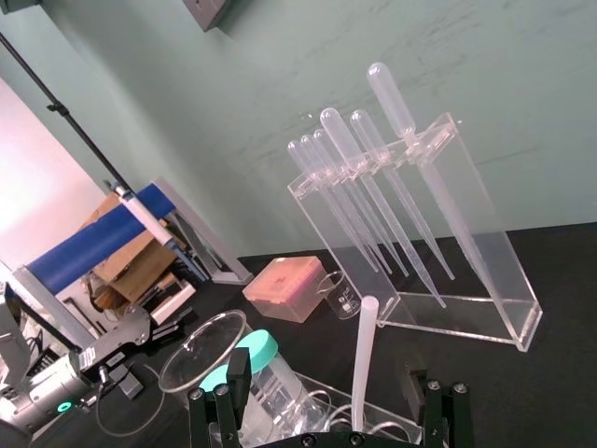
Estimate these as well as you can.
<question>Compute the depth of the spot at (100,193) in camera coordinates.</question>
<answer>It's about 2517 millimeters away.</answer>
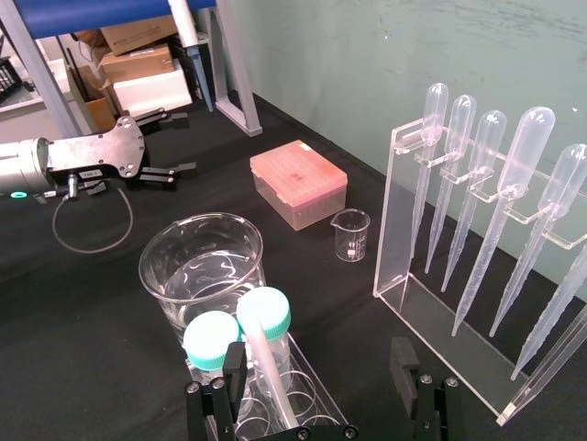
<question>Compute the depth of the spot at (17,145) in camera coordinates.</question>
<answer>It's about 360 millimeters away.</answer>
